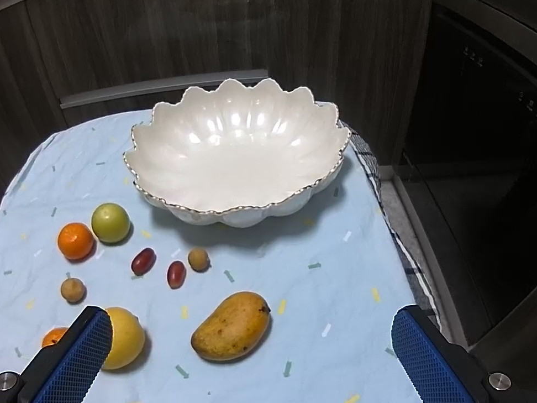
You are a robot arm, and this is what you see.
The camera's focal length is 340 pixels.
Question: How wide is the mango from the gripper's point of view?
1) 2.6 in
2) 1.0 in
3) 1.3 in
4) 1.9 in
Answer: 4) 1.9 in

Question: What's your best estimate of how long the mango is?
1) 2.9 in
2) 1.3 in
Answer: 1) 2.9 in

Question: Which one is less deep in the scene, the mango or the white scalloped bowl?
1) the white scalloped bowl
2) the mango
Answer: 2) the mango

